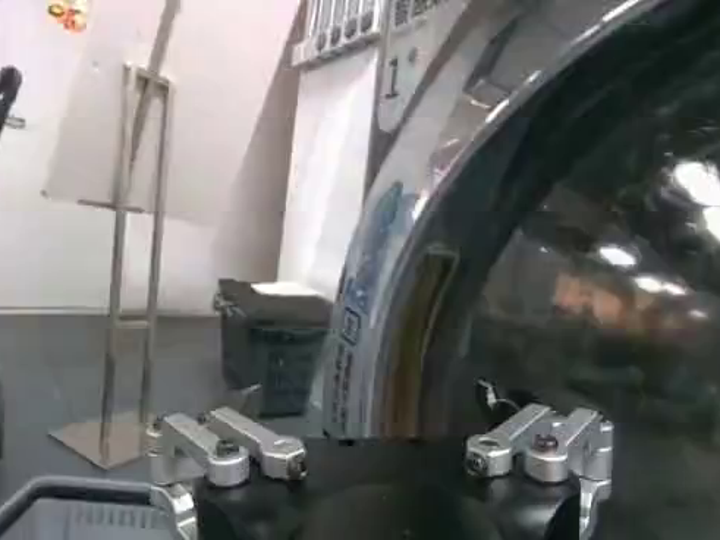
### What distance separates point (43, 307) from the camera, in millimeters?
2645

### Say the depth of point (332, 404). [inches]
14.3

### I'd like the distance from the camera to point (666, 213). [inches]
11.1

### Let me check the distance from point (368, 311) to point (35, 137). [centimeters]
287.0

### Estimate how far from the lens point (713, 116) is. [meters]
0.252

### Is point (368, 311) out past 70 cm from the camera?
nope

